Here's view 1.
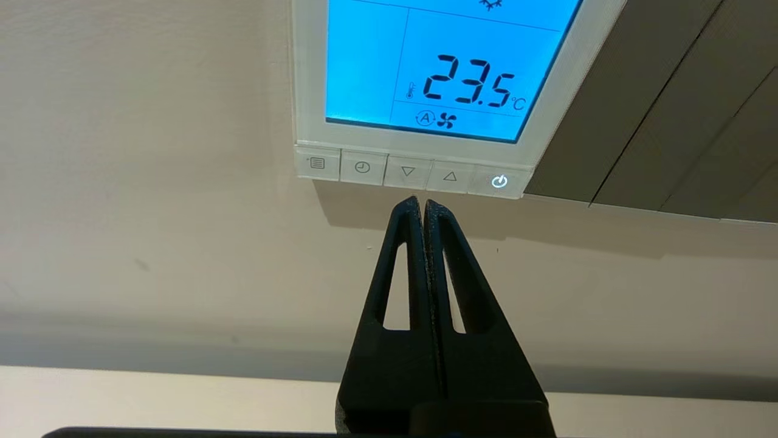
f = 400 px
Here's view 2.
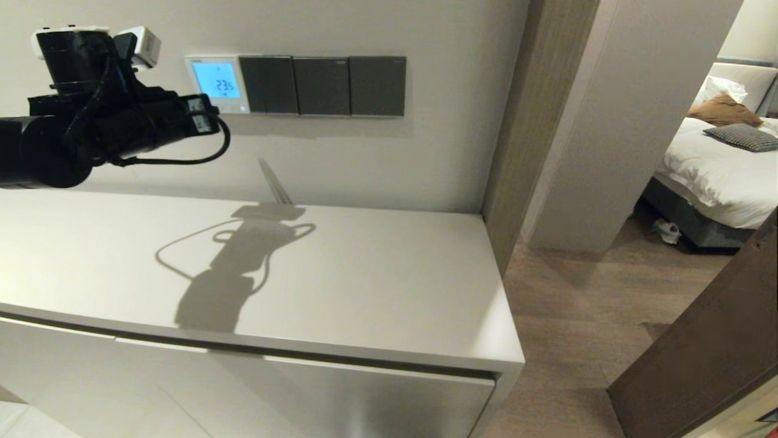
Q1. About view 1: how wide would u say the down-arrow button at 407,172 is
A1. roughly 1.6 cm

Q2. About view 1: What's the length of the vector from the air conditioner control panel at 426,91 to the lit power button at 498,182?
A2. roughly 4.6 cm

